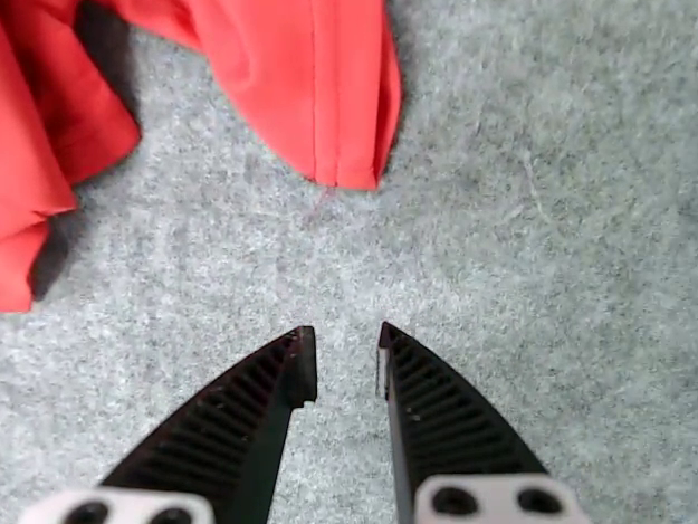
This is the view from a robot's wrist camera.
**What is the distance between the camera and the surface at (22,89)? Tell me briefly.**
12.0 cm.

**What's the camera's distance to the surface at (686,21)? Answer in a sentence.**
It's roughly 14.4 cm from the lens.

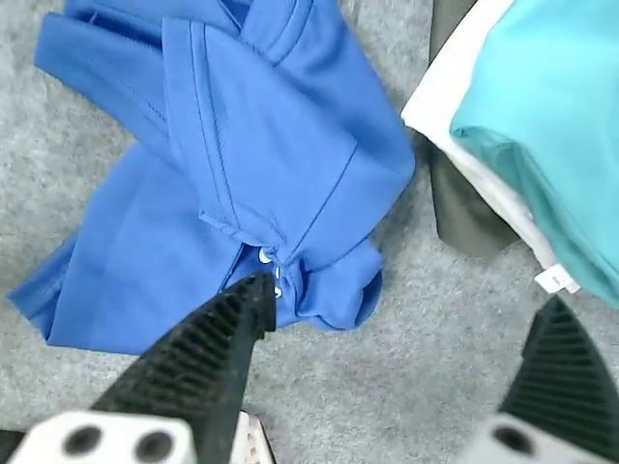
**What is the distance between the camera and the surface at (200,358)? Tell me briefly.**
9.7 cm.

**What's the camera's distance to the surface at (462,400)? Answer in a sentence.**
It's roughly 29.0 cm from the lens.

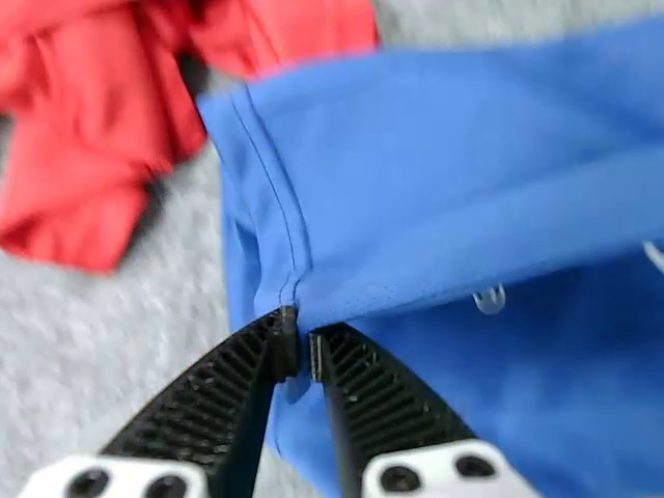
**What is the distance between the camera and the surface at (192,66)? Tell me briefly.**
19.3 cm.

**What's the camera's distance to the surface at (174,203)? Answer in a sentence.**
It's roughly 19.0 cm from the lens.

